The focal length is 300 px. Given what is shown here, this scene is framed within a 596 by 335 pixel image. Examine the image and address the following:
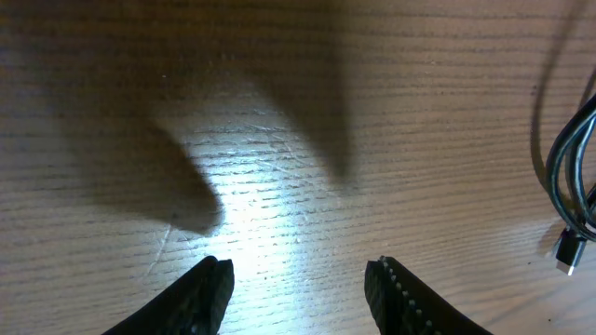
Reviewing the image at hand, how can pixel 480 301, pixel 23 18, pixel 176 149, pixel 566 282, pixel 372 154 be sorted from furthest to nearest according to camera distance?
pixel 566 282 → pixel 480 301 → pixel 372 154 → pixel 176 149 → pixel 23 18

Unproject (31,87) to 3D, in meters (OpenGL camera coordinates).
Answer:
(-0.064, 0.019, -0.071)

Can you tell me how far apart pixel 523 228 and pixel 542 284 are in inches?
3.01

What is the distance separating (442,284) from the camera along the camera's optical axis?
0.166 m

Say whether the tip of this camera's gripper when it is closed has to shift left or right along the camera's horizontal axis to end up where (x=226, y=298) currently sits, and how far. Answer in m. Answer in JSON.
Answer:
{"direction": "left", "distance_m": 0.024}

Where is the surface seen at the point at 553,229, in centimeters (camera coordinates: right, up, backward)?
(14.8, -3.6, -17.4)

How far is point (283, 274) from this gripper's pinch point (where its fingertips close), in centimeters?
3.3

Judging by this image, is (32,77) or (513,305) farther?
(513,305)

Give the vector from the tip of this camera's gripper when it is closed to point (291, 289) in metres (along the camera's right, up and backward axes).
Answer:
(-0.003, -0.020, -0.036)

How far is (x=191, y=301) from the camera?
0.240 ft

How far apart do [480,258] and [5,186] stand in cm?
20.2

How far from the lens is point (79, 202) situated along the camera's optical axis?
0.087 meters

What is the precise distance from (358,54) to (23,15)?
81mm

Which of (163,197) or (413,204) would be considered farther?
(413,204)

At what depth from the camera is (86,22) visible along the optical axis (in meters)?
0.068

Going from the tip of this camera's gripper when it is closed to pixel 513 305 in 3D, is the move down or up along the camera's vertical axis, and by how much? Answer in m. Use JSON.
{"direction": "down", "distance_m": 0.062}

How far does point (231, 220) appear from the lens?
0.105 metres

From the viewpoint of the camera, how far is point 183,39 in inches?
2.97

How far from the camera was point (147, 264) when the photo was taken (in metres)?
0.104

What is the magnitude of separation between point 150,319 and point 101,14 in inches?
2.66

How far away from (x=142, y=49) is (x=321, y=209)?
77 millimetres

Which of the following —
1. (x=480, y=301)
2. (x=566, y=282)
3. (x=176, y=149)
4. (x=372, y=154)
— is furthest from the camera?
(x=566, y=282)

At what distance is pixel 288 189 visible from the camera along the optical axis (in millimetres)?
106

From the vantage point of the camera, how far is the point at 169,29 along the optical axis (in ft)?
0.241

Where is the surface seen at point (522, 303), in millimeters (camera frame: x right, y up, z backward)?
(157, -96, -210)

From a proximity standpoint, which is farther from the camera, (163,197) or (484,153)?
(484,153)

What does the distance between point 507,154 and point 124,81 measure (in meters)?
0.147
